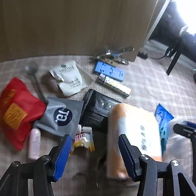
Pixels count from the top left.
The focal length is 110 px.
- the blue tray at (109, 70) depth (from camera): 9 inches
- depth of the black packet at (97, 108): 7 inches
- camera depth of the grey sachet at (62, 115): 6 inches
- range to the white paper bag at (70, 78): 8 inches
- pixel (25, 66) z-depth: 8 inches
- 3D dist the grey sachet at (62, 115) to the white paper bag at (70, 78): 3 inches
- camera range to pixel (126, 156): 3 inches
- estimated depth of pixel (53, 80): 8 inches
